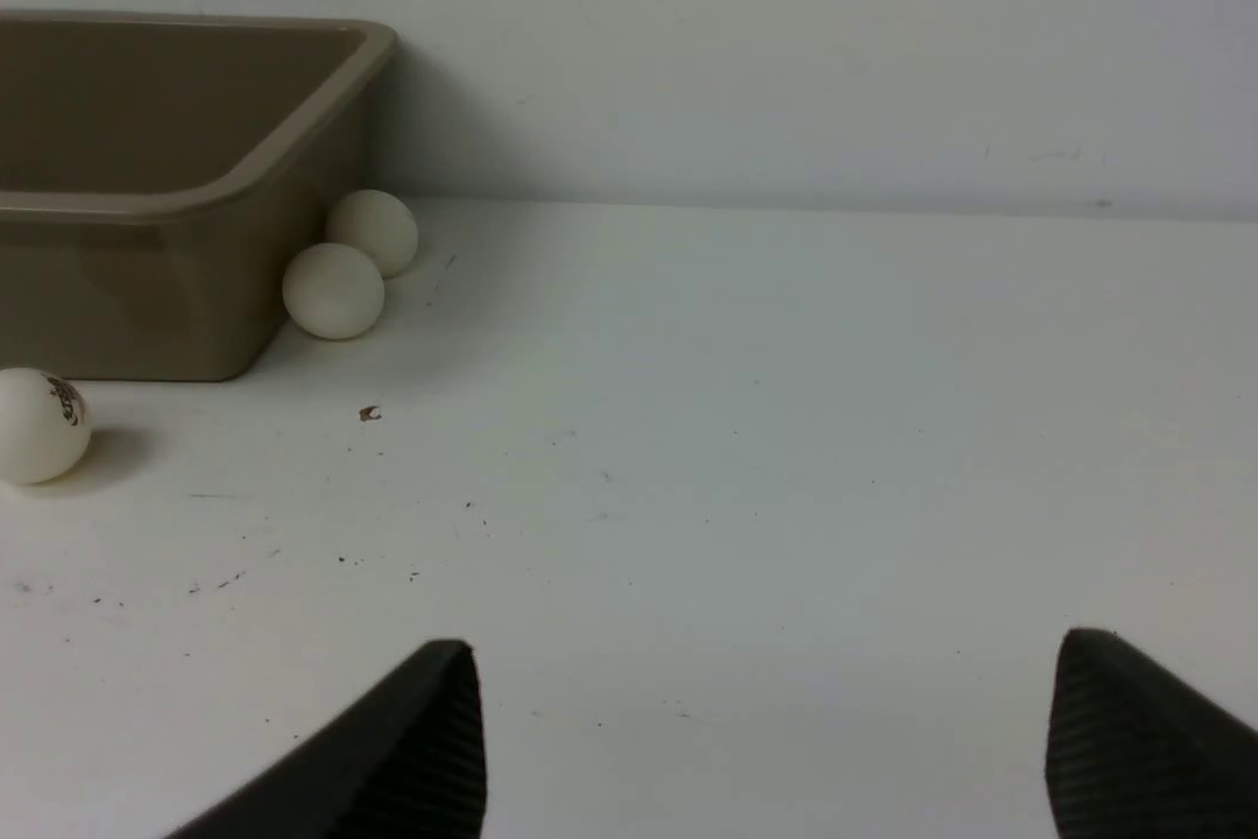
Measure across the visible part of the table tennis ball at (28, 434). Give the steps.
Real span: about 4.1 cm
Edge pixels: (28, 368), (28, 484)
Span in the image = 484 - 368 = 116 px
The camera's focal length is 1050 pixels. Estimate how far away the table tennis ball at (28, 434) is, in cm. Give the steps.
Distance from the camera = focal length * real span / span in the image = 1050 * 4.1 / 116 = 37.1 cm
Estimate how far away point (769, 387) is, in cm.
44.8
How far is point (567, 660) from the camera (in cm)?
32.0
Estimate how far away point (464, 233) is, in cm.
56.9
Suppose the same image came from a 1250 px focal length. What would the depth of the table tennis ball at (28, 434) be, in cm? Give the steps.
Distance from the camera = focal length * real span / span in the image = 1250 * 4.1 / 116 = 44.2 cm
